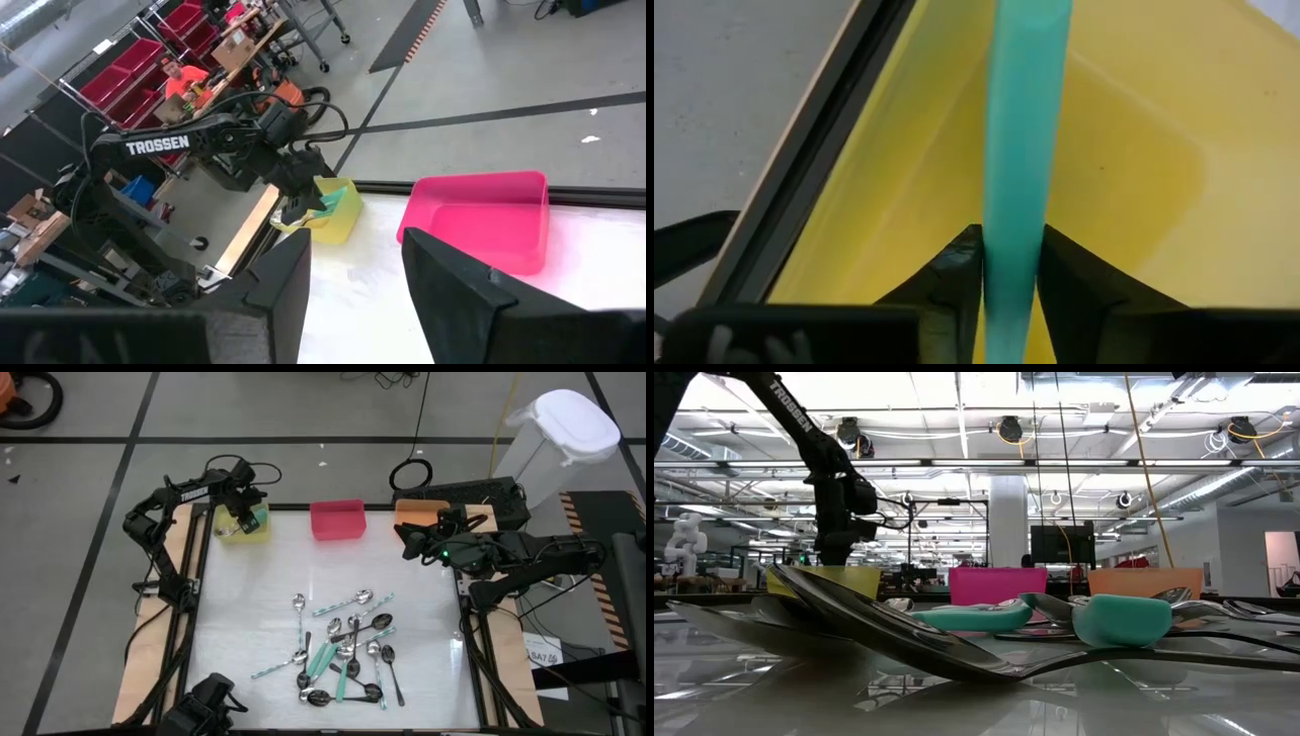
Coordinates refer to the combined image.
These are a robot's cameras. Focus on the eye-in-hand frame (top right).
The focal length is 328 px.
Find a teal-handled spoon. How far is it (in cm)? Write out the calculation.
Location: (1018, 121)
Endpoints: (984, 177), (1049, 184)
Size in the image = sqrt((1049 - 984)^2 + (184 - 177)^2) = 65 px
Actual size ≈ 1.6 cm
Depth = focal length * actual size / size in the image = 328 * 1.6 / 65 = 8.1 cm
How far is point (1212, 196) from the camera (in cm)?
13.7
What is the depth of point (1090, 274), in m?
0.07
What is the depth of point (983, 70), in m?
0.13
